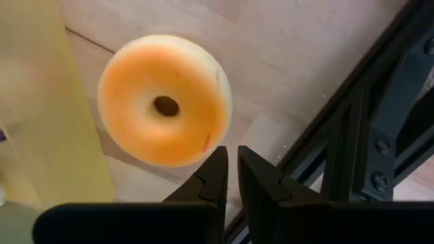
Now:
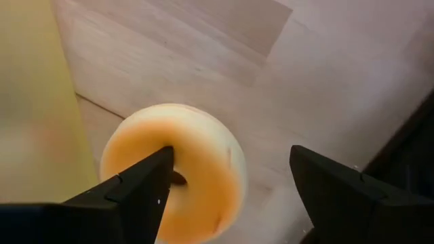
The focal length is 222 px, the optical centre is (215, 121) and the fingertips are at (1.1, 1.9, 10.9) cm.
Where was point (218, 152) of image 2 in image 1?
[207, 74]
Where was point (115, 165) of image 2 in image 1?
[113, 92]
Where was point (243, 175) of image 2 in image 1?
[229, 99]
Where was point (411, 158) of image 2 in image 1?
[365, 83]
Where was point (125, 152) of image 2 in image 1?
[121, 79]
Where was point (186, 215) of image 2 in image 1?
[178, 139]
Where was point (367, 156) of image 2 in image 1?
[332, 88]
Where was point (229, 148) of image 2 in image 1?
[217, 72]
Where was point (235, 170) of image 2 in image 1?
[223, 93]
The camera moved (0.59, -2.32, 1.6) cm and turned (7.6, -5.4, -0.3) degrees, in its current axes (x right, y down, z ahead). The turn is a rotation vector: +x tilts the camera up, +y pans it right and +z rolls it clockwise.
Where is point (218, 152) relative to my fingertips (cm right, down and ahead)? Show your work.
In image 1: (207, 74)
Lens distortion: small
Without the rotation = (207, 74) rotated by (-7.6, 5.4, 0.3) degrees = (228, 104)
Disparity in y = 104 - 152 = -48 px
Pixels from centre = 104 - 121 = -17 px
Depth = (focal length * move down - pixels from centre * move ahead) / disparity = (222 * (-2.32) - (-17) * 1.6) / (-48) = (-515.04 - (-27.2)) / (-48) = -487.84 / (-48) = 10.2 cm
Right of the camera = (x - centre x) * depth / focal length = (218 - 215) * 10.2 / 222 = 0.1 cm
Down from the camera = (y - centre y) * depth / focal length = (152 - 121) * 10.2 / 222 = 1.4 cm
From the fingertips = (right, down, depth) - fingertips = (0.1, 1.4, 10.2) - (1.1, 1.9, 10.9) = (-1.0, -0.5, -0.7) cm
Between the fingers? yes
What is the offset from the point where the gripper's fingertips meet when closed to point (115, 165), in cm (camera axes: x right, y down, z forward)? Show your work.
In image 1: (113, 92)
Lens distortion: small
Without the rotation = (113, 92) rotated by (-7.6, 5.4, 0.3) degrees = (138, 122)
Disparity in y = 122 - 165 = -43 px
Pixels from centre = 122 - 121 = 1 px
Depth = (focal length * move down - pixels from centre * move ahead) / disparity = (222 * (-2.32) - 1 * 1.6) / (-43) = (-515.04 - 1.6) / (-43) = -516.64 / (-43) = 12.0 cm
Right of the camera = (x - centre x) * depth / focal length = (115 - 215) * 12.0 / 222 = -5.4 cm
Down from the camera = (y - centre y) * depth / focal length = (165 - 121) * 12.0 / 222 = 2.4 cm
From the fingertips = (right, down, depth) - fingertips = (-5.4, 2.4, 12.0) - (1.1, 1.9, 10.9) = (-6.5, 0.5, 1.1) cm
Between the fingers? no
